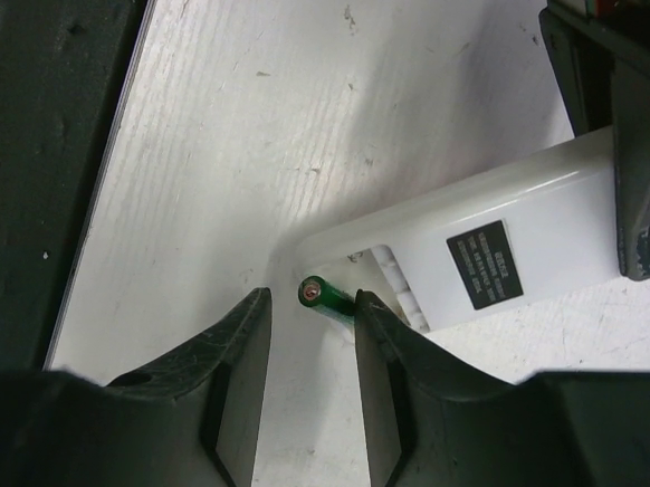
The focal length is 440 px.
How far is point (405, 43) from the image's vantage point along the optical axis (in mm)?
169

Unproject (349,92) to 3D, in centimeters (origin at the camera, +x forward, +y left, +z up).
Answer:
(16.7, -0.9, 5.7)

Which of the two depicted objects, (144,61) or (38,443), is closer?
(38,443)

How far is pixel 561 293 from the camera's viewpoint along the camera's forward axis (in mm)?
153

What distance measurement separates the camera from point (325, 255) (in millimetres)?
155

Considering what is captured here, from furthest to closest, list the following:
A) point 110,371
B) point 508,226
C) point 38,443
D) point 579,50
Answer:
point 110,371 → point 508,226 → point 579,50 → point 38,443

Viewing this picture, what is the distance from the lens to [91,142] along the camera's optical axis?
150mm

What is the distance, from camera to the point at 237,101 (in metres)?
0.159

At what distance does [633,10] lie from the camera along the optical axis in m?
0.091

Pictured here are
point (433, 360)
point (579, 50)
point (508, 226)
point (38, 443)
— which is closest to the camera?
point (38, 443)

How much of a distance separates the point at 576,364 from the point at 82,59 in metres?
0.242

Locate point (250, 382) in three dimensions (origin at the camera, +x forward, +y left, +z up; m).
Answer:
(0.109, 0.018, -0.035)

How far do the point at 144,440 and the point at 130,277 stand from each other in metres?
0.121

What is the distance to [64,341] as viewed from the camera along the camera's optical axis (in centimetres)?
15.7

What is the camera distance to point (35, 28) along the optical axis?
0.141 meters

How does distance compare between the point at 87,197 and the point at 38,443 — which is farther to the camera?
the point at 87,197

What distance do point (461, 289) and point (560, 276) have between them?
0.033m

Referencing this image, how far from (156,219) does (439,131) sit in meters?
0.114

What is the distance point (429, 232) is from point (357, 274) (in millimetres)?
46

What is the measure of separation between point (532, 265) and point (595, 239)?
0.066 ft

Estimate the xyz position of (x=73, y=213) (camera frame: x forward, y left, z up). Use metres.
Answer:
(0.152, 0.088, 0.010)

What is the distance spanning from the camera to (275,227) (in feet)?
0.551

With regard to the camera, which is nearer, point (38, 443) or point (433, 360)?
point (38, 443)
